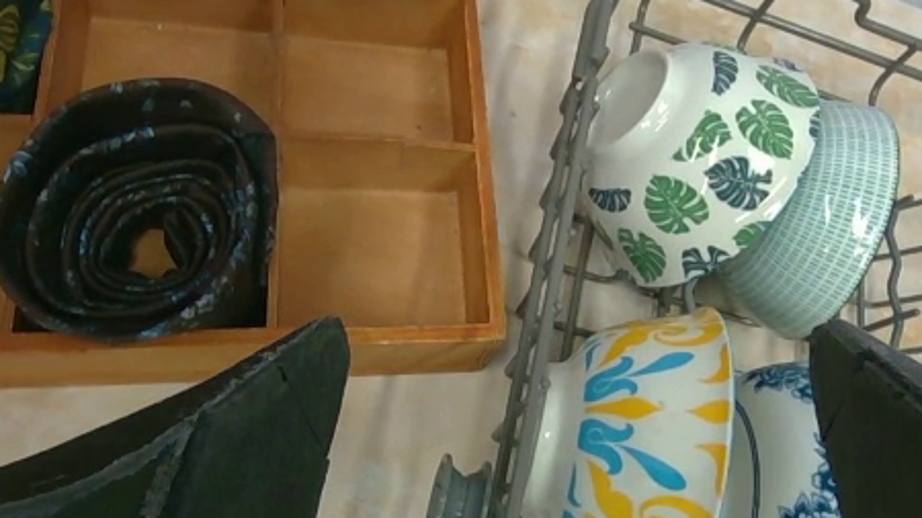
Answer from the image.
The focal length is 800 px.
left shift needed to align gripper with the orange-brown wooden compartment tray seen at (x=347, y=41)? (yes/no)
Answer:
yes
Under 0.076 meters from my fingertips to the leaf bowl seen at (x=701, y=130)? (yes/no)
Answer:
no
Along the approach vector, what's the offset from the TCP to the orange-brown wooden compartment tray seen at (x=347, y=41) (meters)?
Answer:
0.247 meters
